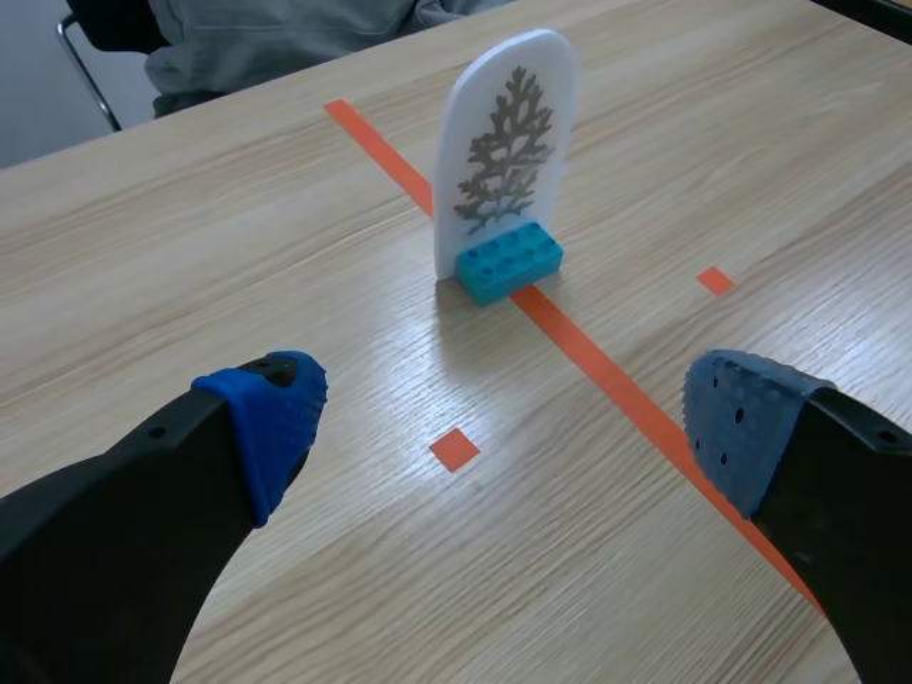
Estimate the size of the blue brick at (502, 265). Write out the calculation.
Real span ≈ 6.6 cm
Opposite edges: (462, 284), (554, 242)
Span in pixels = √((554 - 462)² + (284 - 242)²) = 101 px
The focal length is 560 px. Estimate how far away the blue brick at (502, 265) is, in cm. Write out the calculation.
Distance = focal length × real span / span in pixels = 560 × 6.6 / 101 = 36.6 cm
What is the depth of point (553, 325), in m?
0.35
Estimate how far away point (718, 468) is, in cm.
10.8
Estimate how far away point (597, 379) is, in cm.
32.9
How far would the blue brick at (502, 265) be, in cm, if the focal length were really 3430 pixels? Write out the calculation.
Distance = focal length × real span / span in pixels = 3430 × 6.6 / 101 = 224.1 cm
